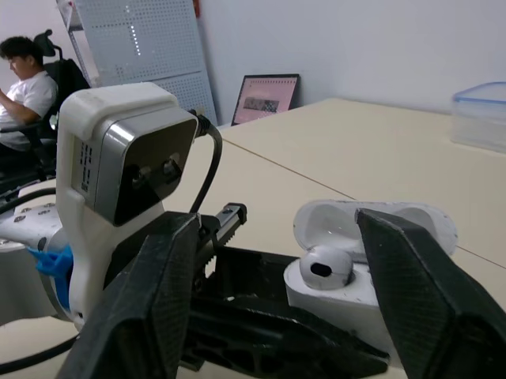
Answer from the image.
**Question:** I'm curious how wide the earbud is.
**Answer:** 1.6 centimeters

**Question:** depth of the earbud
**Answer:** 9.7 centimeters

